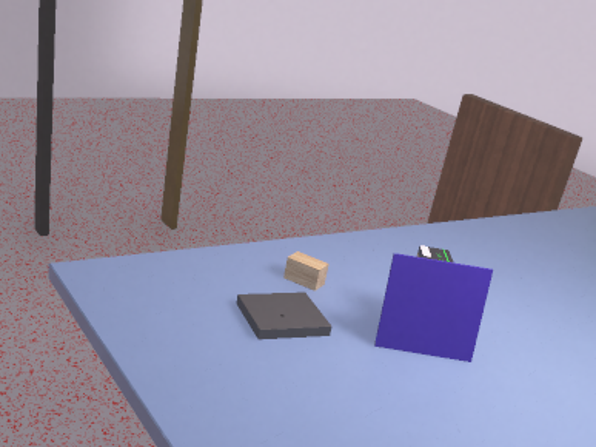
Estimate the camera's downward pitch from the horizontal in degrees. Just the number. 22
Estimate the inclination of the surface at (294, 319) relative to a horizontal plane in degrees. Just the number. 1
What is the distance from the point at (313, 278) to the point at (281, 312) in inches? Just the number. 5.2
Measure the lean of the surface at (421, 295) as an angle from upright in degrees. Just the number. 14
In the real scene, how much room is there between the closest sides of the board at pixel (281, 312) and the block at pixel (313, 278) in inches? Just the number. 1.8
